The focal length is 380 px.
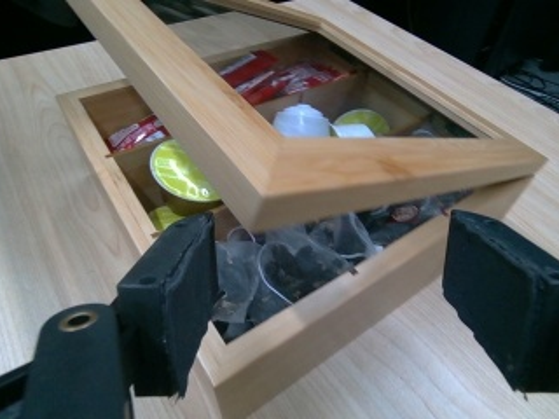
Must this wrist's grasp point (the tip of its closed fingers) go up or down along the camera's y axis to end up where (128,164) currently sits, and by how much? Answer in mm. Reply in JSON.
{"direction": "up", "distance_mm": 35}

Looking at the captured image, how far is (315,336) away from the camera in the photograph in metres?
0.177

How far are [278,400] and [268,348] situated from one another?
0.248ft

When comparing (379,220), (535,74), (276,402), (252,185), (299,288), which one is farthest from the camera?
(535,74)

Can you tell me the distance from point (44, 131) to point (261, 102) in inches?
8.31

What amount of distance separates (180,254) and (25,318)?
216mm

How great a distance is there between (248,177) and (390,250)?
116 millimetres

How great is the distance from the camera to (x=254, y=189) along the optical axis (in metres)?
0.092

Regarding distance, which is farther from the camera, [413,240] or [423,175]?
[413,240]

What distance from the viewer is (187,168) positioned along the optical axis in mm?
224

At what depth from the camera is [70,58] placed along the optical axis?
434mm

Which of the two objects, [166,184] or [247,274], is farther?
[166,184]

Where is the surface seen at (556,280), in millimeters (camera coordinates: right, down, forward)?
(49, 12, 64)

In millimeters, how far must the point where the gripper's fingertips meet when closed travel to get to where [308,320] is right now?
63

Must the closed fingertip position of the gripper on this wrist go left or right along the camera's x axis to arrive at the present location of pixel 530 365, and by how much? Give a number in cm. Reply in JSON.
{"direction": "right", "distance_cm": 3.2}

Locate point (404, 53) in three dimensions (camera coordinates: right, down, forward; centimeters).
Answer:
(16.5, -20.6, 49.0)

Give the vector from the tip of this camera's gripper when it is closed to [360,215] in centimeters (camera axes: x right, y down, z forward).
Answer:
(3.7, -0.5, 12.5)

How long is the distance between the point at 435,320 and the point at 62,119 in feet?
1.193

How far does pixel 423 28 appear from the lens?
59.37 inches

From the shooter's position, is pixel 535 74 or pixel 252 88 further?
pixel 535 74

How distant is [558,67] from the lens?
72.11 inches

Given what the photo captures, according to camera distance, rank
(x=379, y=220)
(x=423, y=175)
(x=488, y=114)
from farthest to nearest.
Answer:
(x=488, y=114) → (x=379, y=220) → (x=423, y=175)

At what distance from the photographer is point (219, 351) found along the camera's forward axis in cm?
15.1

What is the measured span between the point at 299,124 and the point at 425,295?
145mm

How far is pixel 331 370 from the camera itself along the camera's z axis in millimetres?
221

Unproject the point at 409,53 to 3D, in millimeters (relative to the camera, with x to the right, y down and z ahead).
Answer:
(172, -206, 491)

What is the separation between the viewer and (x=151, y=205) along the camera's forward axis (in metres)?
0.254
